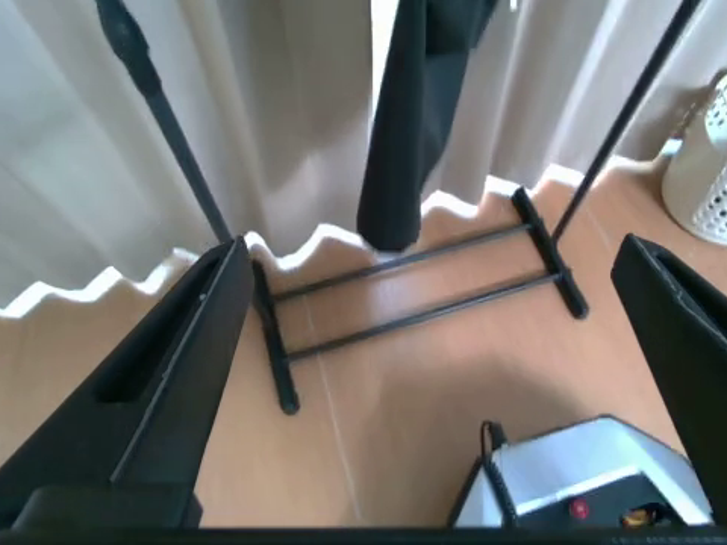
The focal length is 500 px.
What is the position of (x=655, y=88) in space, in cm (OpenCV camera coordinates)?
(74.9, -47.3, 121.3)

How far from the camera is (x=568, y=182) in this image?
1446 millimetres

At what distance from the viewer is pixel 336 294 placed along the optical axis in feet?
4.279

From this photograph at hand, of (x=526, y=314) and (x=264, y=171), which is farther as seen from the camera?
(x=526, y=314)

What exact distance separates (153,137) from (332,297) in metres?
0.571

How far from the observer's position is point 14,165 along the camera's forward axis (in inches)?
35.84

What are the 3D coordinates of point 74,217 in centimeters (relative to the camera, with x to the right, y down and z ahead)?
(-59.2, -11.4, 106.5)

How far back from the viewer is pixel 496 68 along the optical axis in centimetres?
95.7

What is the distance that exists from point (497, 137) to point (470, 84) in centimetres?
22.9

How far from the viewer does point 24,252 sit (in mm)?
1160

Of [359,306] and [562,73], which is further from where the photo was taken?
[359,306]

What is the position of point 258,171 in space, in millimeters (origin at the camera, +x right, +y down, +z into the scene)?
(-211, -204, 1026)

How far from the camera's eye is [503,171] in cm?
137.6

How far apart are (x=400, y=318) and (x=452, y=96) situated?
0.730m

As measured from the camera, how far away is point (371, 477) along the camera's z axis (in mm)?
1089

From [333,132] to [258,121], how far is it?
0.176 metres

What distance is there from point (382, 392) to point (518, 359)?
345 millimetres

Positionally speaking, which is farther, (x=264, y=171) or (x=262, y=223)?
(x=262, y=223)

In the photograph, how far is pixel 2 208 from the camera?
1.016 meters

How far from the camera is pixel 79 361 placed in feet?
4.147

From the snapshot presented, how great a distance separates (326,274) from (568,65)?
760mm
